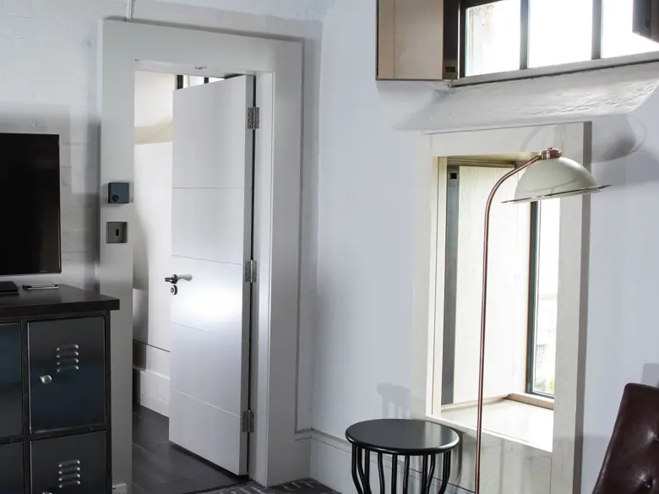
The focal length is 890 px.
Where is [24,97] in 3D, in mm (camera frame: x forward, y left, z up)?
(3588, 1268, 624)

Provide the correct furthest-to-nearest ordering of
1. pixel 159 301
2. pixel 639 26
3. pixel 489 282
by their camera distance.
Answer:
pixel 159 301 → pixel 489 282 → pixel 639 26

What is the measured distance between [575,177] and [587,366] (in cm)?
78

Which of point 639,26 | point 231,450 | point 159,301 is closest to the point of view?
point 639,26

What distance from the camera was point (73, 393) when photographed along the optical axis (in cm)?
313

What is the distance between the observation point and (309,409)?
4533mm

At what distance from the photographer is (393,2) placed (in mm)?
4032

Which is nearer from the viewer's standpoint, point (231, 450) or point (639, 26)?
point (639, 26)

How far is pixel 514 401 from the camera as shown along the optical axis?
154 inches

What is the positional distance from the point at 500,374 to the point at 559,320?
0.66 metres

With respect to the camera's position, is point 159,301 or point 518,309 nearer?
point 518,309

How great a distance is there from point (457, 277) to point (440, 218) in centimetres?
27

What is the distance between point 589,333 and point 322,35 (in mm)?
2049

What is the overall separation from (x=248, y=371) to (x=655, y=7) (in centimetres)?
245

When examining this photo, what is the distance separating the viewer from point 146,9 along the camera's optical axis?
3892 mm

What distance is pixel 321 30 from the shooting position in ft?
14.7

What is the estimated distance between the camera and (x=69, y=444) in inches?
123

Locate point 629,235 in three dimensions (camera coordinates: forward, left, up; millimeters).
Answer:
(3185, -1019, 39)

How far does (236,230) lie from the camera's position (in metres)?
4.42

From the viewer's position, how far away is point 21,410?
3.01m

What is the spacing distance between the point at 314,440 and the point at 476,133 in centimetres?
181

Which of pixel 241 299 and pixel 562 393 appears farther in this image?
pixel 241 299

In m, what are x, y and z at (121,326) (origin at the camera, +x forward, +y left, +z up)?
(3.87, 0.92, -0.35)
